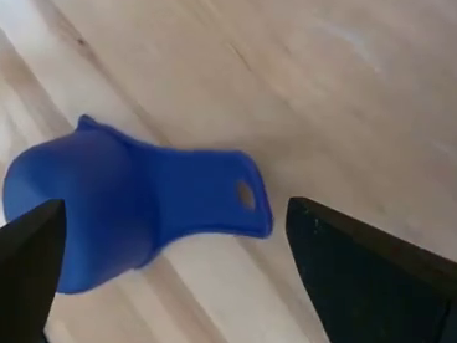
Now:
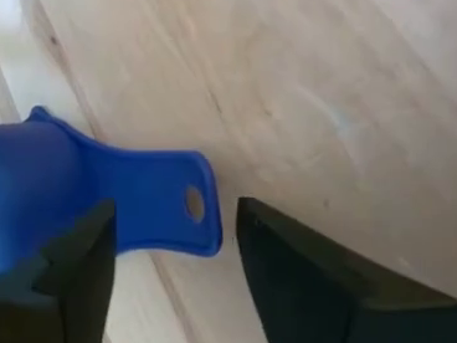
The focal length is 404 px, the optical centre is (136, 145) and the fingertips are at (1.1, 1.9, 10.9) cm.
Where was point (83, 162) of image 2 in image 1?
[135, 164]
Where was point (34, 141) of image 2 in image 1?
[86, 150]
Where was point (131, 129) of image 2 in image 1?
[172, 104]
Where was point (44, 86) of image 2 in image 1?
[83, 88]
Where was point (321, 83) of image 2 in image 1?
[330, 11]
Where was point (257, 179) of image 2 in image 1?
[293, 111]
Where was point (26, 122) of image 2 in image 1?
[77, 132]
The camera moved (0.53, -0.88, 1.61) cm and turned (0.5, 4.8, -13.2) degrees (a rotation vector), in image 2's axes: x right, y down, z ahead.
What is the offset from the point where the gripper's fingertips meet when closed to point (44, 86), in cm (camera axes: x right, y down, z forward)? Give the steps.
Match in image 1: (83, 88)
Lens distortion: small
With the camera's turn undone = (83, 88) rotated by (-0.5, -4.8, 13.2) degrees = (63, 76)
Parallax in x = 63 − 44 = 19 px
Pixels from centre = 63 − 136 = -73 px
Depth = (focal length × move right − pixels from centre × move ahead) ÷ parallax = (404 × 0.53 − (-73) × 1.61) ÷ 19 = (214.12 − (-117.53)) ÷ 19 = 331.65 ÷ 19 = 17.5 cm
Right of the camera = (x − centre x) × depth ÷ focal length = (44 − 136) × 17.5 ÷ 404 = -4.0 cm
Down from the camera = (y − centre y) × depth ÷ focal length = (86 − 145) × 17.5 ÷ 404 = -2.6 cm
From the fingertips = (right, down, depth) − fingertips = (-4.0, -2.6, 17.5) − (1.1, 1.9, 10.9) = (-5.1, -4.5, 6.6) cm
Between the fingers? no
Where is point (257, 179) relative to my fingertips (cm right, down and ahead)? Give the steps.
Match in image 1: (293, 111)
Lens distortion: small
With the camera's turn undone = (293, 111) rotated by (-0.5, -4.8, 13.2) degrees = (258, 147)
Parallax in y = 147 − 179 = -32 px
Pixels from centre = 147 − 145 = 2 px
Depth = (focal length × move down − pixels from centre × move ahead) ÷ parallax = (404 × (-0.88) − 2 × 1.61) ÷ (-32) = (-355.52 − 3.22) ÷ (-32) = -358.74 ÷ (-32) = 11.2 cm
Right of the camera = (x − centre x) × depth ÷ focal length = (257 − 136) × 11.2 ÷ 404 = 3.4 cm
Down from the camera = (y − centre y) × depth ÷ focal length = (179 − 145) × 11.2 ÷ 404 = 0.9 cm
From the fingertips = (right, down, depth) − fingertips = (3.4, 0.9, 11.2) − (1.1, 1.9, 10.9) = (2.3, -1.0, 0.3) cm
Between the fingers? maybe
